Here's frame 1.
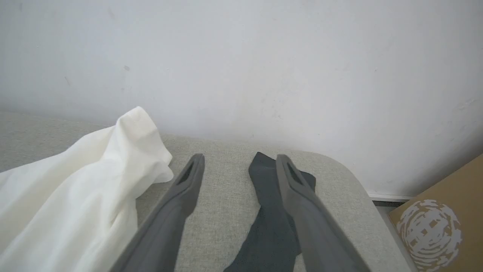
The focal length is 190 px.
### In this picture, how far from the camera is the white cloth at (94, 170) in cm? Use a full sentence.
From where the picture was taken, the white cloth at (94, 170) is about 18.3 cm away.

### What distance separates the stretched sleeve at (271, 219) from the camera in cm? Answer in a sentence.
The camera's distance to the stretched sleeve at (271, 219) comes out to 21.9 cm.

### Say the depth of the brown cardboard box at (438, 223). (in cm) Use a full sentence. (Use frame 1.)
From the lens, the brown cardboard box at (438, 223) is about 51.2 cm away.

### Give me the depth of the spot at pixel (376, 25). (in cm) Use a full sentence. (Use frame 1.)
The range from the camera to the spot at pixel (376, 25) is 29.9 cm.

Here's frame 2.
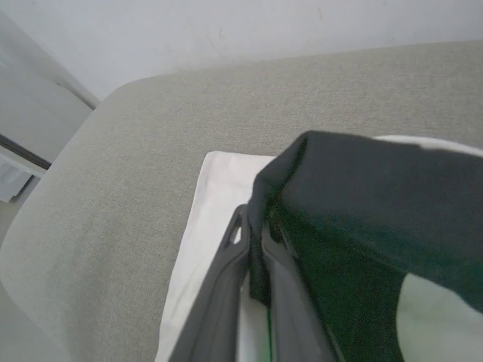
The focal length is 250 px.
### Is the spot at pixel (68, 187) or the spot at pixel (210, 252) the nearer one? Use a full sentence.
Of the spot at pixel (68, 187) and the spot at pixel (210, 252), nearest the camera position is the spot at pixel (210, 252).

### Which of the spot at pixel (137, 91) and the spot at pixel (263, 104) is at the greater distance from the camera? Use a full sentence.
Comparing the spot at pixel (137, 91) with the spot at pixel (263, 104), the object at greater depth is the spot at pixel (137, 91).

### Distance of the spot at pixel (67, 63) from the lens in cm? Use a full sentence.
The spot at pixel (67, 63) is at a depth of 95.9 cm.

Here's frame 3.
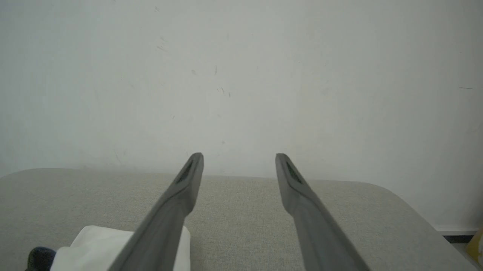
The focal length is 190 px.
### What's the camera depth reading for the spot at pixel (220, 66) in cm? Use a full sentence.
The depth at the spot at pixel (220, 66) is 50.6 cm.

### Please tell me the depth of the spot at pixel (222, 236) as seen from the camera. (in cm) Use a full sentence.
Relative to the camera, the spot at pixel (222, 236) sits at a depth of 28.2 cm.

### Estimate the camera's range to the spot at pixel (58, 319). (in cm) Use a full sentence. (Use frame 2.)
Measured from the camera, the spot at pixel (58, 319) is 28.7 cm away.

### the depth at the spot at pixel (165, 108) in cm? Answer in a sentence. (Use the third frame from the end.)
The camera's distance to the spot at pixel (165, 108) comes out to 40.2 cm.

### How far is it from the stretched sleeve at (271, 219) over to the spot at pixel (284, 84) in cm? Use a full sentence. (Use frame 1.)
The segment joining the stretched sleeve at (271, 219) and the spot at pixel (284, 84) has a length of 25.7 cm.

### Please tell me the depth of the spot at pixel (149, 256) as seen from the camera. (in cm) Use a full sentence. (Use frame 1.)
The depth at the spot at pixel (149, 256) is 5.4 cm.

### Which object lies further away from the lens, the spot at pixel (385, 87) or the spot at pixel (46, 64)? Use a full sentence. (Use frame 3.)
From the camera's viewpoint, the farther of the spot at pixel (385, 87) and the spot at pixel (46, 64) is the spot at pixel (46, 64).

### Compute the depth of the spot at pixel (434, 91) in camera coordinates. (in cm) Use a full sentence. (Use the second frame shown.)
The spot at pixel (434, 91) is at a depth of 22.2 cm.

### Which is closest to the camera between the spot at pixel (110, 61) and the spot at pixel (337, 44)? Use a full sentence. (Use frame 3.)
Weighing the spot at pixel (110, 61) against the spot at pixel (337, 44) for camera distance, the nearer is the spot at pixel (337, 44).

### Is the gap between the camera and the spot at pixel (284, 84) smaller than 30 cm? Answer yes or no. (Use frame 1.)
No.

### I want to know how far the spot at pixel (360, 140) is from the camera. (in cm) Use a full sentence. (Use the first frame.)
The range from the camera to the spot at pixel (360, 140) is 47.8 cm.

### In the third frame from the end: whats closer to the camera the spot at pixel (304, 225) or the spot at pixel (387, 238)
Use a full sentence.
Between the spot at pixel (304, 225) and the spot at pixel (387, 238), the one more in the foreground is the spot at pixel (304, 225).

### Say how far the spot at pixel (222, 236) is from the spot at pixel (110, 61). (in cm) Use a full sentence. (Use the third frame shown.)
The straight-line distance between the spot at pixel (222, 236) and the spot at pixel (110, 61) is 56.8 cm.

